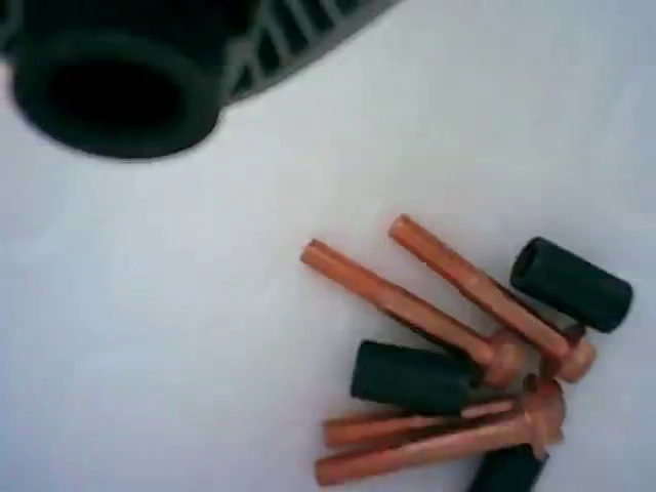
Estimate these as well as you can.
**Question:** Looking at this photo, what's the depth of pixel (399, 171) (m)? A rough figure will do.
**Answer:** 0.26 metres.

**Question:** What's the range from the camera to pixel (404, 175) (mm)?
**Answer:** 262 millimetres.

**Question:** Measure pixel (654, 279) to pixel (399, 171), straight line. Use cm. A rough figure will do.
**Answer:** 15 centimetres.

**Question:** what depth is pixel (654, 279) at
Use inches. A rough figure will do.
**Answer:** 10 inches.

